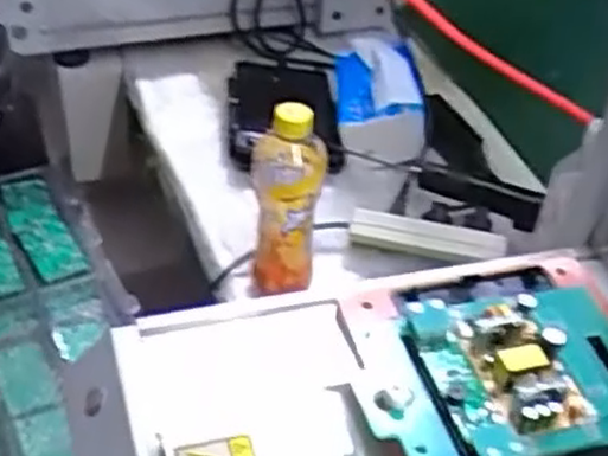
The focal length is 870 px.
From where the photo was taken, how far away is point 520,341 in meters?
0.574

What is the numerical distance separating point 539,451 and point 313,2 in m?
0.852

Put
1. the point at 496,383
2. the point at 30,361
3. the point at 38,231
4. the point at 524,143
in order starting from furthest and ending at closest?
the point at 524,143 > the point at 38,231 > the point at 30,361 > the point at 496,383

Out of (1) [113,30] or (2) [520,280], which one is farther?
(1) [113,30]

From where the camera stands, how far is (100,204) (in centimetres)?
133.5

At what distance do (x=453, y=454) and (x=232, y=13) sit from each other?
0.845 m

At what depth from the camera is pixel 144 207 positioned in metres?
1.303

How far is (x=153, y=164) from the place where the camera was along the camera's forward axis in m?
1.061

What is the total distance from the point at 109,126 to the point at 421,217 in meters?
0.523

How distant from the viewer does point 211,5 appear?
121.8 cm

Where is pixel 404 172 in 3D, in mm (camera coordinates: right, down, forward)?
(117, -64, 1016)

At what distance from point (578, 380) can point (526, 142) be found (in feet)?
2.652

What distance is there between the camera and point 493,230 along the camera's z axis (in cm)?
93.6

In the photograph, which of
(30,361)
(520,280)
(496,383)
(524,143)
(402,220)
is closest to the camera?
(496,383)

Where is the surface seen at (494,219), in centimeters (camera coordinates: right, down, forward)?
(20.6, -0.9, 94.2)

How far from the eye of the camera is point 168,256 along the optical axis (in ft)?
4.299

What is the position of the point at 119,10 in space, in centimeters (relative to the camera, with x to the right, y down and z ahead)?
(-24.6, -28.9, 118.4)

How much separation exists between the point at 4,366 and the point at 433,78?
664mm

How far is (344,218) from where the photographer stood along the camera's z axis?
95.4 cm

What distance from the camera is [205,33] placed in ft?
4.055

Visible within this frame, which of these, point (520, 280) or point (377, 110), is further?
point (377, 110)

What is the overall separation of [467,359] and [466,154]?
1.808 feet

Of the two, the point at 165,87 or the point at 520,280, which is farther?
the point at 165,87
